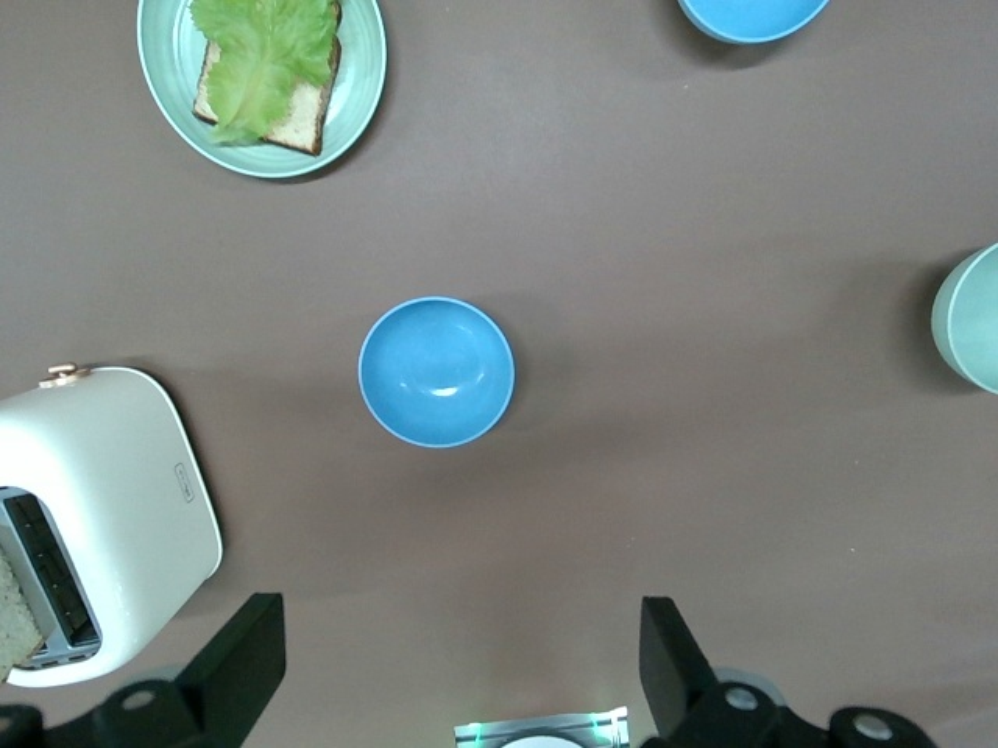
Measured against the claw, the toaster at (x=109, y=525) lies left.
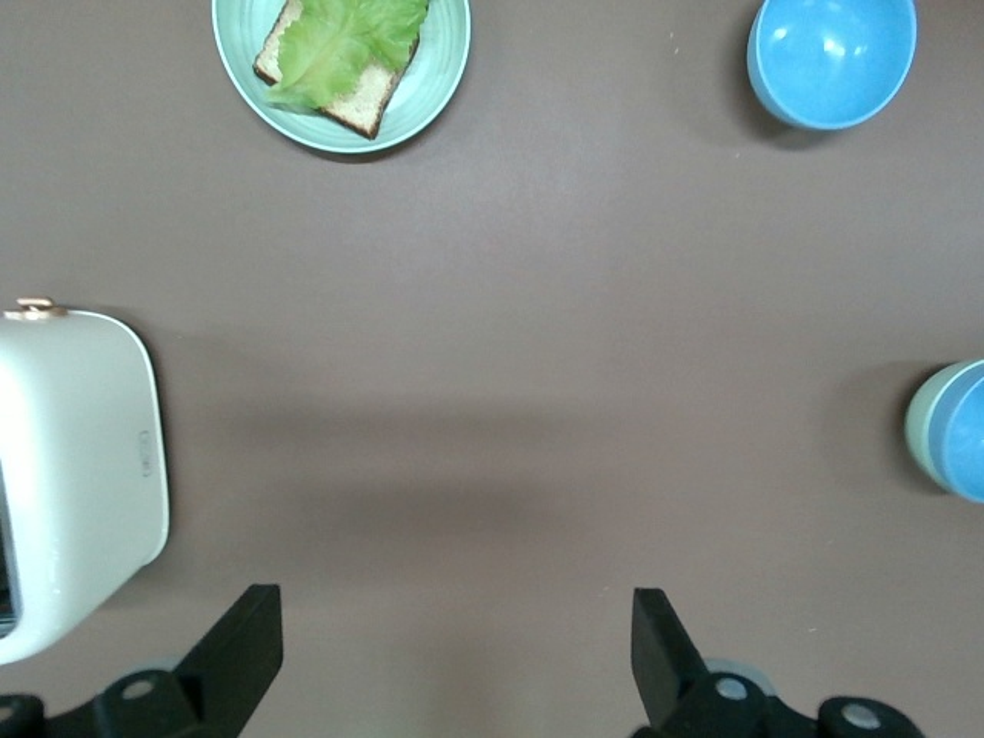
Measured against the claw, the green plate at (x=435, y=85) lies left.
